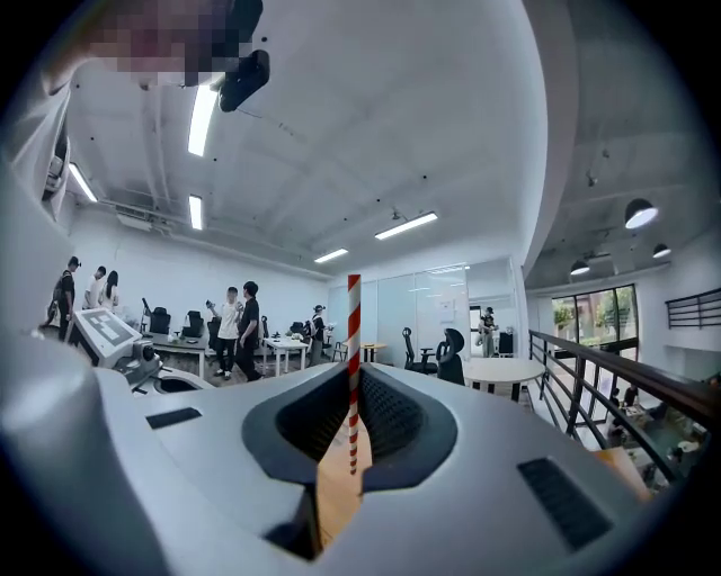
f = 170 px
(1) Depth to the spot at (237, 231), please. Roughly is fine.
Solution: 4.0 meters
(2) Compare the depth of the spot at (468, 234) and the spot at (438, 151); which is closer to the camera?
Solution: The spot at (438, 151)
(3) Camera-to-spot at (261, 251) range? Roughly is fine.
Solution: 4.4 meters
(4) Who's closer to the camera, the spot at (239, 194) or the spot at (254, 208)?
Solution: The spot at (239, 194)
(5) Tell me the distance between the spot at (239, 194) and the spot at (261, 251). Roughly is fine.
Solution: 1.7 meters
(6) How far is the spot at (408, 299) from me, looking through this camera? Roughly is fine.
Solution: 3.8 meters
